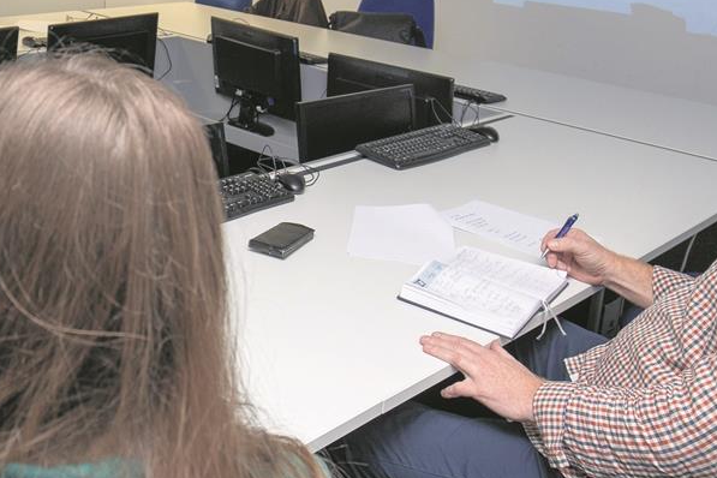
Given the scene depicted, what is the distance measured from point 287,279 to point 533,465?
1.85ft

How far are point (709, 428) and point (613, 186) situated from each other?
4.32ft

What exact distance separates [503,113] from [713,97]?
2133 millimetres

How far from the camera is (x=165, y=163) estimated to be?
24.7 inches

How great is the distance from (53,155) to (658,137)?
272 cm

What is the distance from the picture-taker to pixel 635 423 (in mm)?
1333

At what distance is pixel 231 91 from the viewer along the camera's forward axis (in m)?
3.60

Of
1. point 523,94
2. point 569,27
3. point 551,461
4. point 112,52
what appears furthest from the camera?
point 569,27

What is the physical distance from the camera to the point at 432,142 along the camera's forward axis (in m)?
2.66

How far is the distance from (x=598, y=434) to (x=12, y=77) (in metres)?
1.02

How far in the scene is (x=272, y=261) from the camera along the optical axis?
72.9 inches

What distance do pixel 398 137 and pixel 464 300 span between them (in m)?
1.03

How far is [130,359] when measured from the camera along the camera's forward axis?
62 centimetres

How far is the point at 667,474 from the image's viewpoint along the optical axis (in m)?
1.33

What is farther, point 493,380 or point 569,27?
point 569,27

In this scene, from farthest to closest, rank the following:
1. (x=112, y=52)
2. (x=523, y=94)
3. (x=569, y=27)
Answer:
(x=569, y=27)
(x=523, y=94)
(x=112, y=52)

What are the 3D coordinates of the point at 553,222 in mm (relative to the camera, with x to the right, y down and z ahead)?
(455, -39, 2193)

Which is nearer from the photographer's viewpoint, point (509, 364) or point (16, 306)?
point (16, 306)

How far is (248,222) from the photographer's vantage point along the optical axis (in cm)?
202

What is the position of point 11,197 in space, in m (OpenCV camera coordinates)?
(-0.23, -0.03, 0.61)

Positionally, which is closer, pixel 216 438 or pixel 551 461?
pixel 216 438

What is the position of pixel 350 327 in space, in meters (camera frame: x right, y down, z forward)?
(-0.01, 0.15, 1.62)

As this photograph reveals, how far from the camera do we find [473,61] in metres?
4.10
